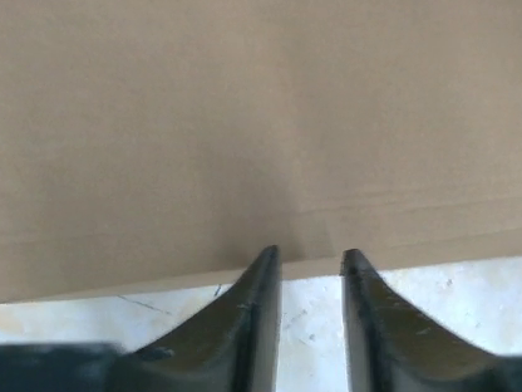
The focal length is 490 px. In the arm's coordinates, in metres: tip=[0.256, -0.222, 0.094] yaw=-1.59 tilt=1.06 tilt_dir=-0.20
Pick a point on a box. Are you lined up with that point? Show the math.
Box: pixel (183, 86)
Spot straight below the gripper: (307, 263)
Offset right in the image ≈ -0.041 m
Offset up in the image ≈ 0.056 m
Image right, in the arm's axes = (cos(yaw), sin(yaw)) = (cos(-1.59), sin(-1.59)) = (-0.019, -1.000)
Image up, in the arm's axes = (-sin(yaw), cos(yaw)) = (1.000, -0.019)
Move = offset right × image right + offset up × image up = -0.041 × (-0.019, -1.000) + 0.056 × (1.000, -0.019) = (0.057, 0.040) m
Target = tip + move = (0.256, -0.222) + (0.057, 0.040) = (0.313, -0.182) m
Length of the move = √(0.057² + 0.040²) = 0.070 m
Lined up (within 0.02 m)? 0.070 ≥ 0.02, so no
